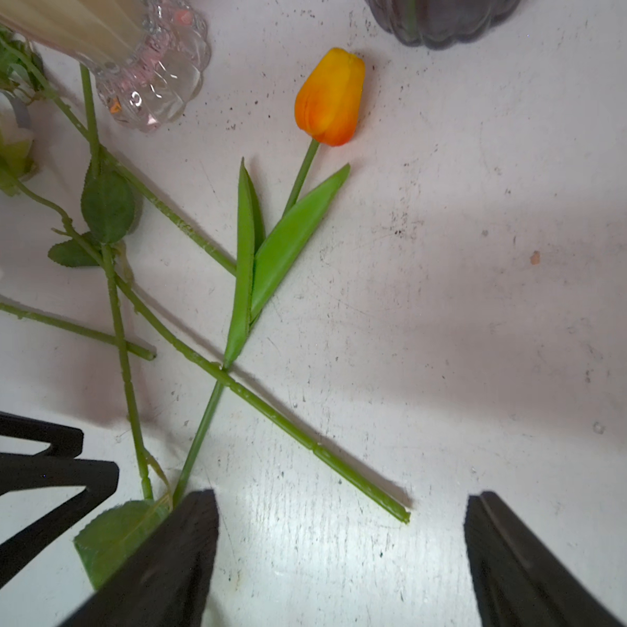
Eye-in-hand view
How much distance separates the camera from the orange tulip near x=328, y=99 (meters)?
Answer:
0.185 meters.
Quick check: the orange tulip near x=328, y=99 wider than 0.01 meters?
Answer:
Yes.
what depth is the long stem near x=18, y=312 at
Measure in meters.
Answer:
0.275 meters.
